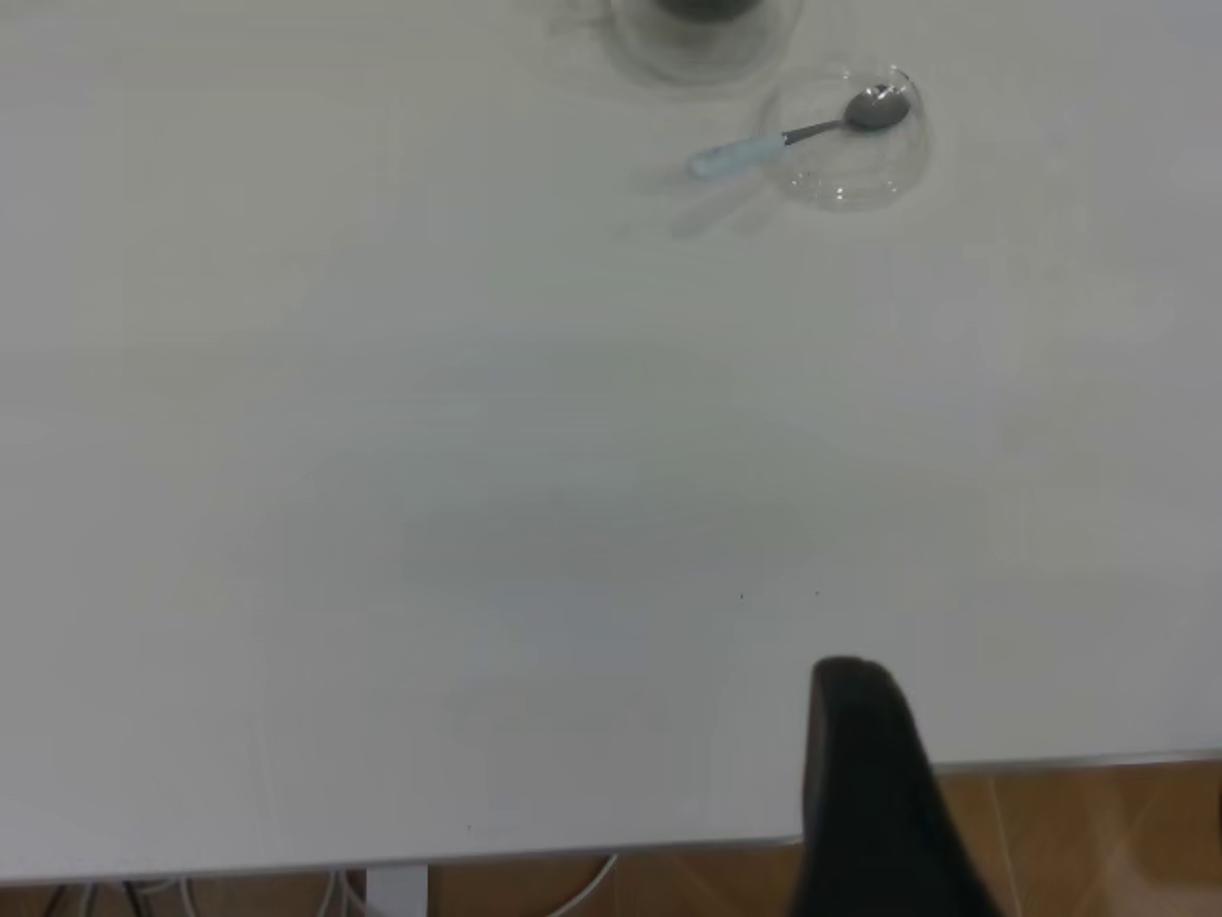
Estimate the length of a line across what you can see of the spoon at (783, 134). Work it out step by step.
Actual size ~ 11.7 cm
Endpoints: (687, 163), (907, 99)
Size in the image = sqrt((907 - 687)**2 + (163 - 99)**2) = 229 px
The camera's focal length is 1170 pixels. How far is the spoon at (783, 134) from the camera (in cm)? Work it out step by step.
Depth = focal length * actual size / size in the image = 1170 * 11.7 / 229 = 59.8 cm
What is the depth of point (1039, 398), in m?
0.526
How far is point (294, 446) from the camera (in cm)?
51.2
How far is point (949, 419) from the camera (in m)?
0.522
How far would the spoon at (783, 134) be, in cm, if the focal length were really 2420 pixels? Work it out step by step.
Depth = focal length * actual size / size in the image = 2420 * 11.7 / 229 = 123.6 cm
